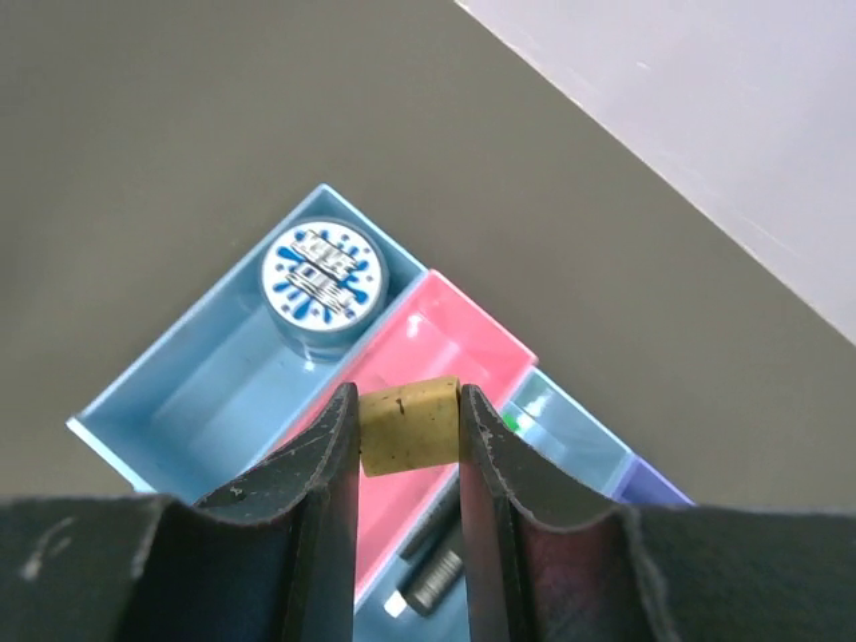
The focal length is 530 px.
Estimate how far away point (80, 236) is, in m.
0.31
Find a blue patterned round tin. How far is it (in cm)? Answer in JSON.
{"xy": [325, 280], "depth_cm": 26.5}
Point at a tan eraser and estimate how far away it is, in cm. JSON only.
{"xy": [408, 421], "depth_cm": 13.6}
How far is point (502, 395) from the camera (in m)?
0.28
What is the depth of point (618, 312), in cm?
38.1
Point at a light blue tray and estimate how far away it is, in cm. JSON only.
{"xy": [209, 397], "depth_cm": 30.7}
